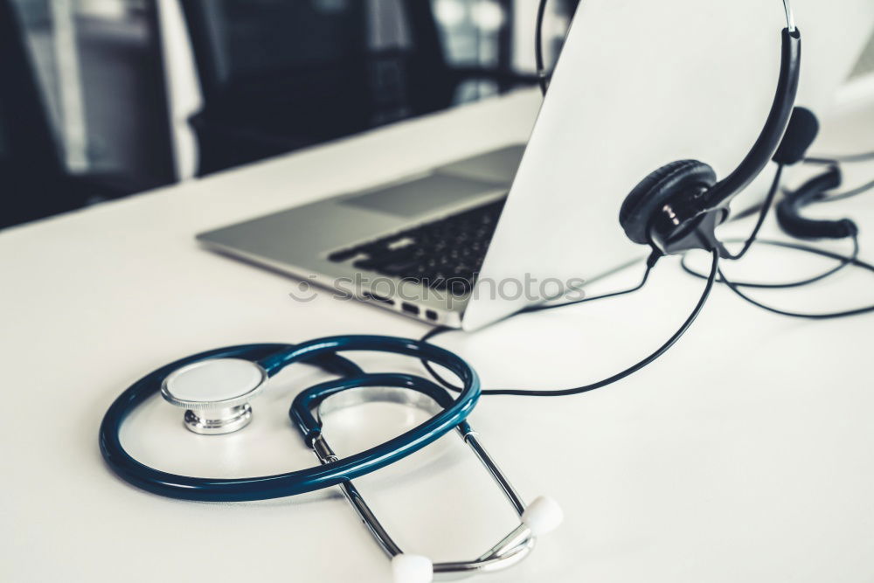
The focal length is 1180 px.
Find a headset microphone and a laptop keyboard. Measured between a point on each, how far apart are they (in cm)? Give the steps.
Headset microphone: pixel (797, 137), depth ≈ 82.7 cm
Laptop keyboard: pixel (431, 251), depth ≈ 82.6 cm
Difference across the image ≈ 26.8 cm
Depth difference = 82.7 - 82.6 = 0.1 cm
Total distance = sqrt(difference across the image^2 + depth difference^2) = sqrt(26.8^2 + 0.1^2) = 26.8 cm
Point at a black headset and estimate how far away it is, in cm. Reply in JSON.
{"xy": [696, 185], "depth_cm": 69.7}
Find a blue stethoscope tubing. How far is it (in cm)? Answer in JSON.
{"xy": [306, 425], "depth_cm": 62.5}
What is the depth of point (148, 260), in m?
0.90
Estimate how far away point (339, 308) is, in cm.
80.2
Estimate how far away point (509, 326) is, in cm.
76.7
